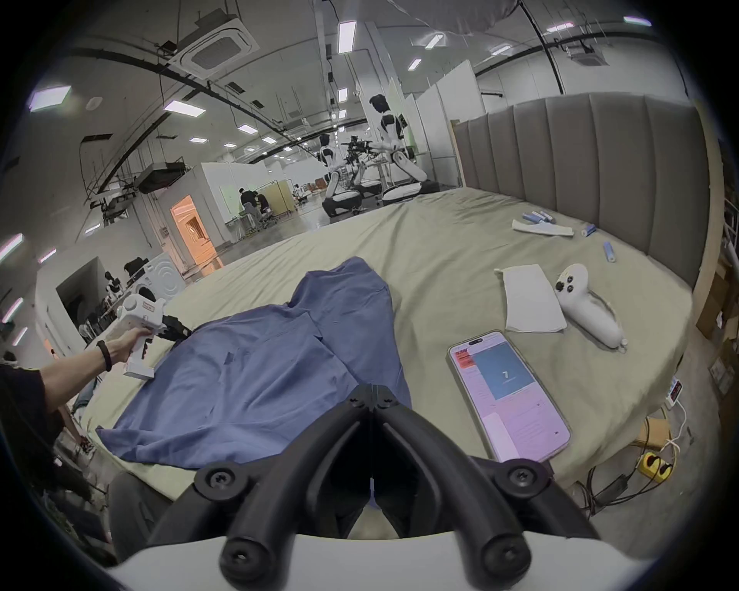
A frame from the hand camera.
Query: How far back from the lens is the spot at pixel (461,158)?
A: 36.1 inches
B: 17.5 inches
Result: A
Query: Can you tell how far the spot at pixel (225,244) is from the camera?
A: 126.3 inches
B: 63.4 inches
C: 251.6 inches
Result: C
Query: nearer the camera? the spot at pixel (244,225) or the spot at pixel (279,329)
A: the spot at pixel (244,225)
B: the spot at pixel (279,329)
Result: B
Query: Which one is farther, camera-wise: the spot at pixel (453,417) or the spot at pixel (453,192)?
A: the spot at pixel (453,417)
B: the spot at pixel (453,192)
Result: B
